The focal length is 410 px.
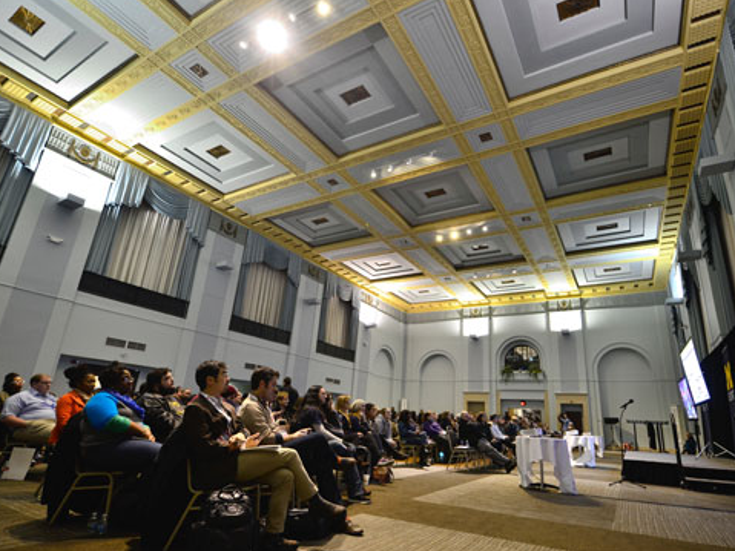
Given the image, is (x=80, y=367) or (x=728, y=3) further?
(x=728, y=3)

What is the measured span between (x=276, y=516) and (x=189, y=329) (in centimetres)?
767

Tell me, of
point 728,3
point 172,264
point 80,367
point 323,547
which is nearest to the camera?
point 323,547

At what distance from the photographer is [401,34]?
538cm

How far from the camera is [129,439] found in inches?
101

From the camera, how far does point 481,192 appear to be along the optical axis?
8.58 m

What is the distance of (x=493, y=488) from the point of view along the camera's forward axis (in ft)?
15.4

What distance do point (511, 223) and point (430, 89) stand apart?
445cm

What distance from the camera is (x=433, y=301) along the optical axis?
1586 centimetres

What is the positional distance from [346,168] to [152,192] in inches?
158

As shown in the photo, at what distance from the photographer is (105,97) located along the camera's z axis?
6.94 meters

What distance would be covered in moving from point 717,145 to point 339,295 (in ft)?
33.3

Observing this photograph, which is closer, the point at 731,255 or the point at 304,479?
the point at 304,479

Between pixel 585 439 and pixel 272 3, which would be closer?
pixel 272 3

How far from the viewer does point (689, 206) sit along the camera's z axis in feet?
25.2

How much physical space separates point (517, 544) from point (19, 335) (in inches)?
301

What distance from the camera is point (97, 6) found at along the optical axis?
554 centimetres

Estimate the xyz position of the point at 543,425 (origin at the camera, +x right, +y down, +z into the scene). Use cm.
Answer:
(570, 484, 1250)

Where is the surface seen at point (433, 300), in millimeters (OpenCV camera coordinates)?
(2628, 970, 15679)

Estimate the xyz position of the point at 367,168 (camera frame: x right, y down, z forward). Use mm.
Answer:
(33, -2109, 8099)

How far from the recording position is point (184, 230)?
31.3 ft

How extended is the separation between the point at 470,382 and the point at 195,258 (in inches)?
407

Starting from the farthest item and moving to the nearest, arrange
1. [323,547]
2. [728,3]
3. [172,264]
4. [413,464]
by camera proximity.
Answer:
1. [172,264]
2. [413,464]
3. [728,3]
4. [323,547]
